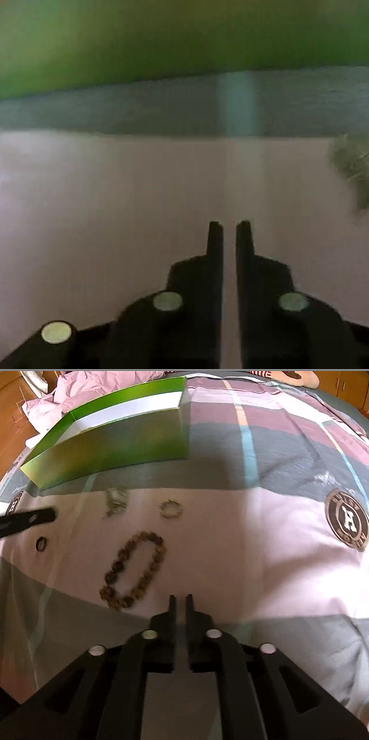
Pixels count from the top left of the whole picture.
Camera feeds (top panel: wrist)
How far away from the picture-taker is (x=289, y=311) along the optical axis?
77mm

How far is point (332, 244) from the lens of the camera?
15.4 centimetres

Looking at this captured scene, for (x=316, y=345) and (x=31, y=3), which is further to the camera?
(x=31, y=3)

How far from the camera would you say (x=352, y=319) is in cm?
14.4

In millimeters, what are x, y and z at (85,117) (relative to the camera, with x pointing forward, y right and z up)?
(168, -49, 32)

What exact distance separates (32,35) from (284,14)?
106 millimetres

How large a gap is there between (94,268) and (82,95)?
0.084 meters

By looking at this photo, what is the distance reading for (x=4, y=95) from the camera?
164 mm

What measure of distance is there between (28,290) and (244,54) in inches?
5.83

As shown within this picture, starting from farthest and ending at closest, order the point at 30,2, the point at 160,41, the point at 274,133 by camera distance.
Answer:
the point at 274,133 > the point at 160,41 > the point at 30,2

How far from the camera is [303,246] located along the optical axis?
154 mm

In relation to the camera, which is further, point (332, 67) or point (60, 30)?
point (332, 67)

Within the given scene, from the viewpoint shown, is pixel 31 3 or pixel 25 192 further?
pixel 25 192

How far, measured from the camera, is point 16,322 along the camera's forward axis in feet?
0.459

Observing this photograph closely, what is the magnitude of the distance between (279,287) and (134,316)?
0.037 m

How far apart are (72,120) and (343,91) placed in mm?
143

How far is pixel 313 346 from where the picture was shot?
6.5 centimetres

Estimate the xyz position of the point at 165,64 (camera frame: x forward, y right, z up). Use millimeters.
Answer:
(162, -10, 56)

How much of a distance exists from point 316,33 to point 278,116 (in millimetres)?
45

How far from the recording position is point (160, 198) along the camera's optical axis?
0.521ft

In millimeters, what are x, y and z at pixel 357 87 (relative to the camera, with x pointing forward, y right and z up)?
(177, 96, 53)

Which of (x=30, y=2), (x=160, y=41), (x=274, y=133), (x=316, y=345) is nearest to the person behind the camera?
(x=316, y=345)

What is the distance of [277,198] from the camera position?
16.0 centimetres
